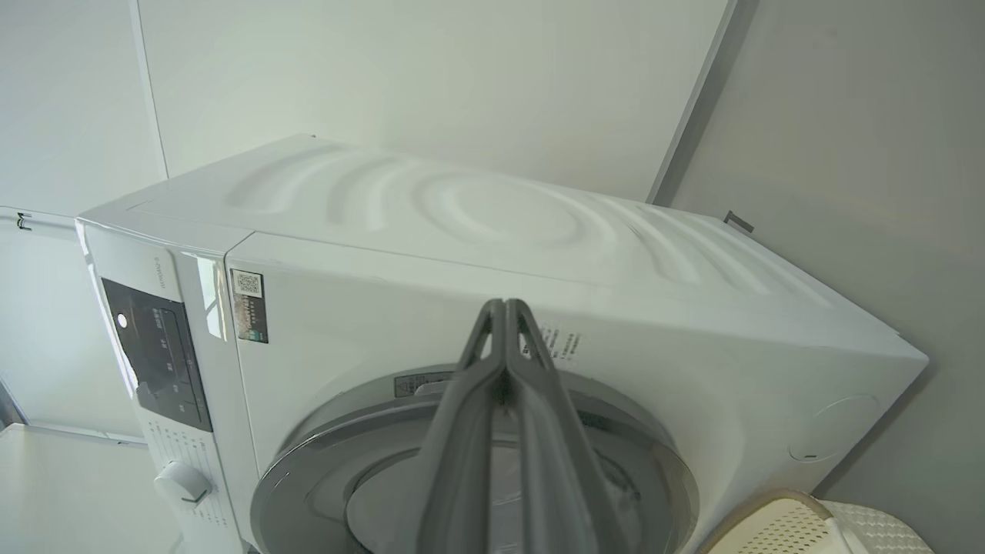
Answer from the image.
The knob is roughly 5.2 centimeters across.
The picture puts the knob at a depth of 39.1 centimeters.
